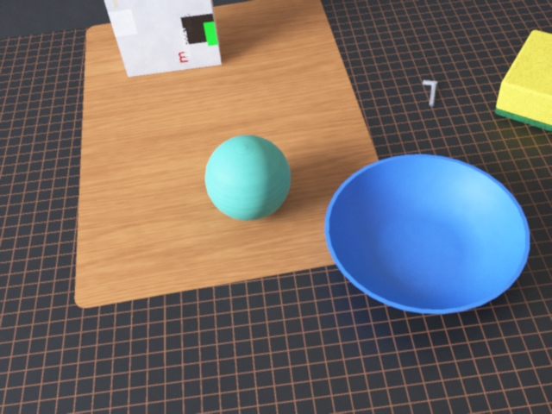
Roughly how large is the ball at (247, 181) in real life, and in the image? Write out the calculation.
Physical size ≈ 6.6 cm
Edge pixels: (247, 134), (247, 220)
Size in the image = 220 - 134 = 86 px
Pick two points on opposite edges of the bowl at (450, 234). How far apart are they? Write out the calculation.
Physical size ≈ 14.6 cm
Edge pixels: (325, 234), (529, 234)
Size in the image = 529 - 325 = 204 px
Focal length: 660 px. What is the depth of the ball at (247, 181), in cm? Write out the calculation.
Depth = focal length * physical size / size in the image = 660 * 6.6 / 86 = 50.7 cm
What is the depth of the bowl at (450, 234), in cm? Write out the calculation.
Depth = focal length * physical size / size in the image = 660 * 14.6 / 204 = 47.2 cm
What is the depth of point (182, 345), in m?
0.480
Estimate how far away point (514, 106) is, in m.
0.590
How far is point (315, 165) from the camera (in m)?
0.583
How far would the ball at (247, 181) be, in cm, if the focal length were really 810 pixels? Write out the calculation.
Depth = focal length * physical size / size in the image = 810 * 6.6 / 86 = 62.2 cm
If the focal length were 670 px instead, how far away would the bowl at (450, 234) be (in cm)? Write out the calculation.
Depth = focal length * physical size / size in the image = 670 * 14.6 / 204 = 48.0 cm
